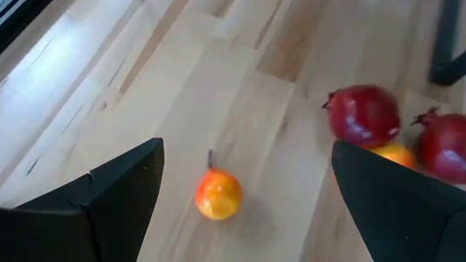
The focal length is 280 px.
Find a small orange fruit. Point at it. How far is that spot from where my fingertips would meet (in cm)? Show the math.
Where the fingertips would meet: pixel (250, 157), depth ≈ 11.0 cm
Small orange fruit: pixel (218, 194), depth ≈ 17.8 cm
Forward = object depth - fingertip depth = 17.8 - 11.0 = 6.8 cm
Right of the fingertips ≈ -1.4 cm
Down from the fingertips ≈ 3.6 cm
Total distance = √(forward² + right² + down²) = √(6.8² + (-1.4)² + 3.6²) = 7.8 cm
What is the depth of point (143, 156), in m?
0.09
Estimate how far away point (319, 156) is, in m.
0.21
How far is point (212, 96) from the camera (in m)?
0.24
